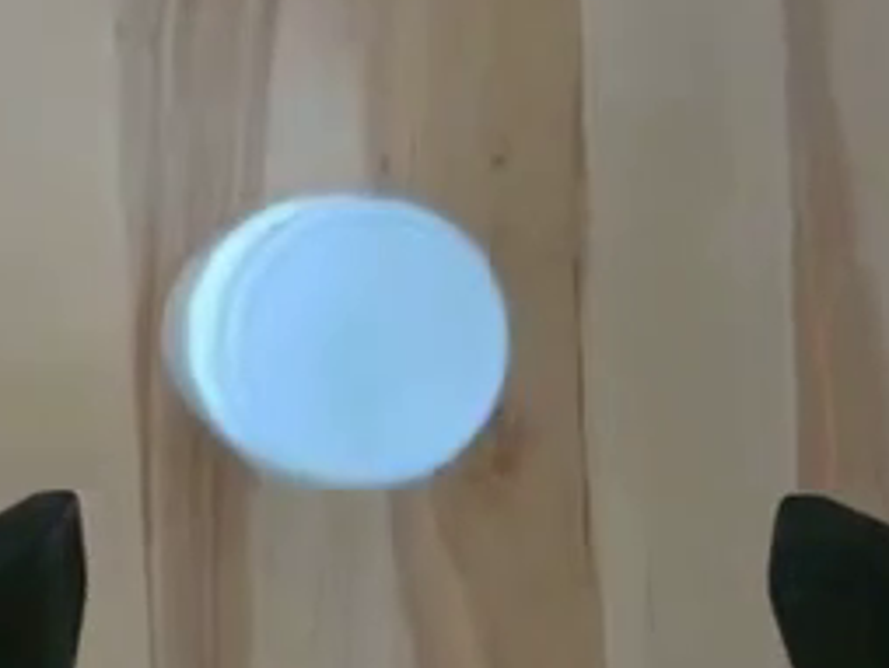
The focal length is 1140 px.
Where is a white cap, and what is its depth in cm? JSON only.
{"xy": [337, 337], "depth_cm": 14.3}
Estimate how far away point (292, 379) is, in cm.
14.2
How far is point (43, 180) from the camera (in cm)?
20.7
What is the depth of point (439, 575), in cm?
22.5
